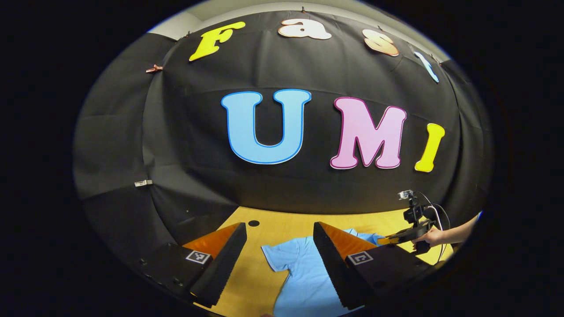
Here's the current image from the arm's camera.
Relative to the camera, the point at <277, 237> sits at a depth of 20.5 in.
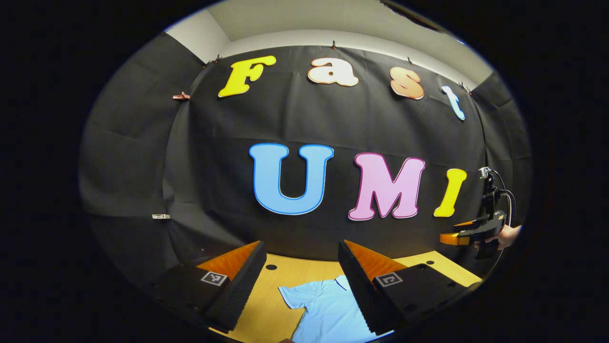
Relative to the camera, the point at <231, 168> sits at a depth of 23.9 in.
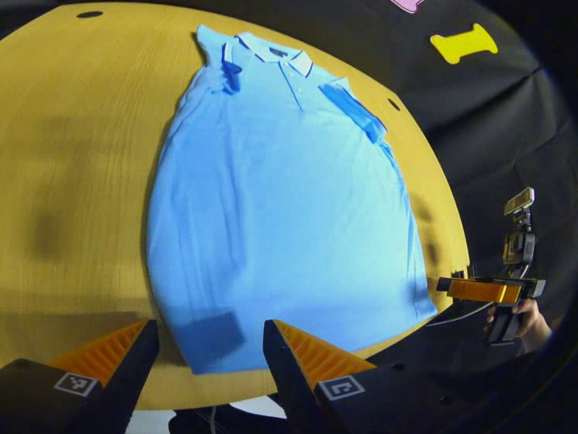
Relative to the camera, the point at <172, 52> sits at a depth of 9.6 in.
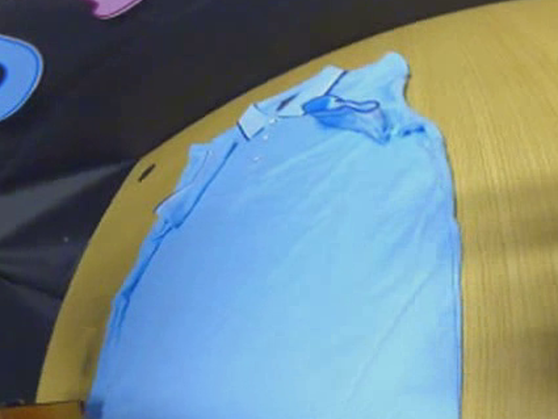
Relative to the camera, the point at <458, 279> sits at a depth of 7.6 in.
